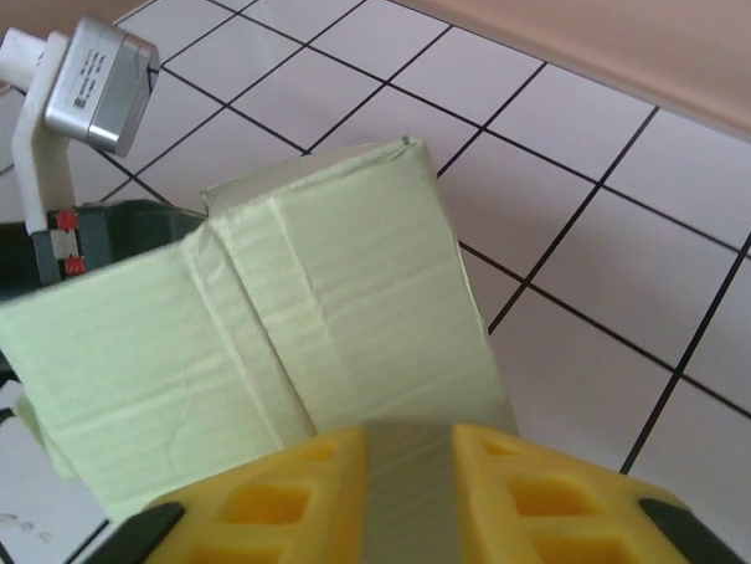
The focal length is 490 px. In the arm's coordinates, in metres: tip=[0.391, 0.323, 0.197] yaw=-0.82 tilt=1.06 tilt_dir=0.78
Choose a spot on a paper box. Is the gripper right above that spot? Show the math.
Paper box: pixel (313, 312)
Where the gripper would land: (407, 452)
Gap right in the image ≈ -0.016 m
Gap up in the image ≈ 0.020 m
Image right, in the arm's axes = (cos(yaw), sin(yaw)) = (cos(-0.82), sin(-0.82)) = (0.682, -0.731)
Image up, in the arm's axes = (-sin(yaw), cos(yaw)) = (0.731, 0.682)
Move = gap right × image right + gap up × image up = -0.016 × (0.682, -0.731) + 0.020 × (0.731, 0.682) = (0.004, 0.025) m
Target = tip + move = (0.391, 0.323) + (0.004, 0.025) = (0.395, 0.348) m
Length of the move = √(0.004² + 0.025²) = 0.025 m
Lined up (within 0.02 m)? 0.025 ≥ 0.02, so no
